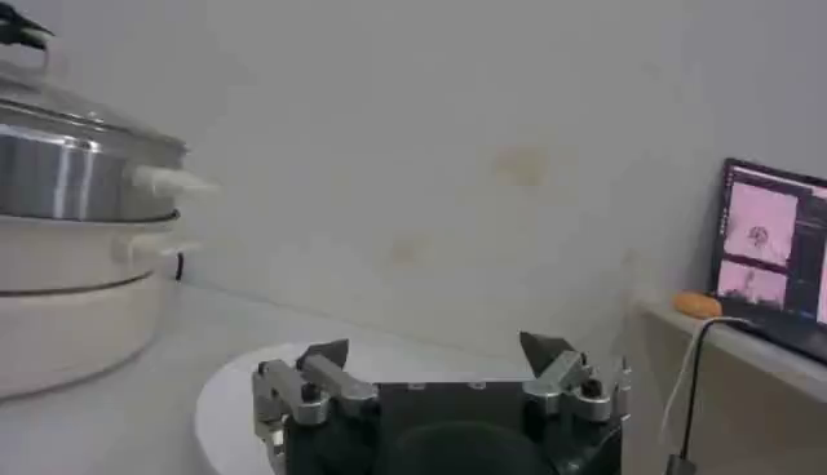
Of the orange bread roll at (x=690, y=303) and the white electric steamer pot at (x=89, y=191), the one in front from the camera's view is the white electric steamer pot.
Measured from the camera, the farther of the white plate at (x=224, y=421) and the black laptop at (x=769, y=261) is the black laptop.
